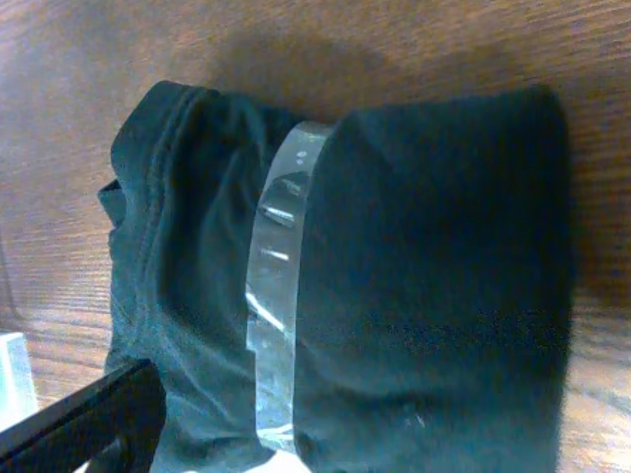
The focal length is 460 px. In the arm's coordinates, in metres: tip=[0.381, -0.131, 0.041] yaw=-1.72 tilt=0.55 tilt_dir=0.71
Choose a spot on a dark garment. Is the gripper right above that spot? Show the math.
Dark garment: at (435, 280)
Spot straight below the gripper: (409, 358)
Gap right in the image ≈ 0.005 m
Gap up in the image ≈ 0.019 m
Image right, in the arm's axes = (cos(yaw), sin(yaw)) = (cos(-1.72), sin(-1.72)) = (-0.149, -0.989)
Image up, in the arm's axes = (-sin(yaw), cos(yaw)) = (0.989, -0.149)
Move = gap right × image right + gap up × image up = 0.005 × (-0.149, -0.989) + 0.019 × (0.989, -0.149) = (0.018, -0.008) m
New position = tip + move = (0.381, -0.131) + (0.018, -0.008) = (0.399, -0.139) m
Distance to move = √(0.018² + (-0.008)²) = 0.01970 m
Lined up (within 0.02 m)? 0.01970 < 0.02, so yes
